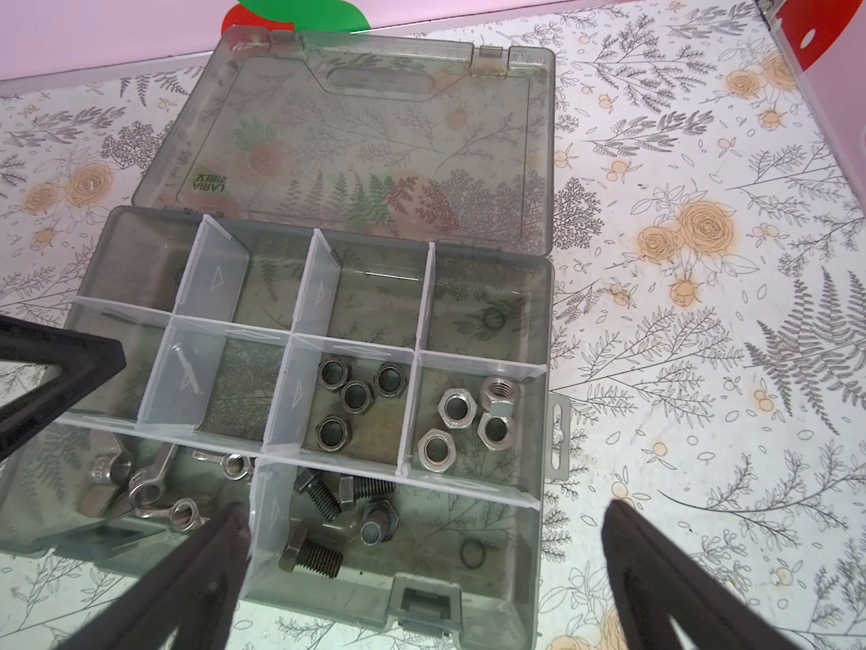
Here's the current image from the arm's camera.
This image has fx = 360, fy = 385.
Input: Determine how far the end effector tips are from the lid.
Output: Approx. 11.9 inches.
